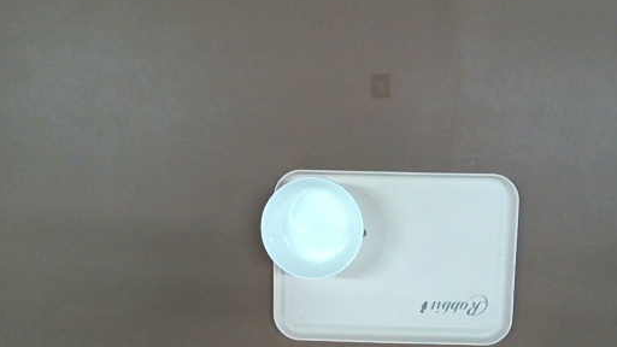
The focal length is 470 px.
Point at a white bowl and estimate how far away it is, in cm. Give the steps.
Location: (311, 216)
Edges: (262, 227), (363, 227)
Size in pixels = 363 - 262 = 101 px
Actual size ≈ 12.0 cm
Distance = focal length * actual size / size in pixels = 470 * 12.0 / 101 = 55.8 cm
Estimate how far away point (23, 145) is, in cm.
60.0
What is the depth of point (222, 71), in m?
0.584
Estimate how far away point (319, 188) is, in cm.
56.6
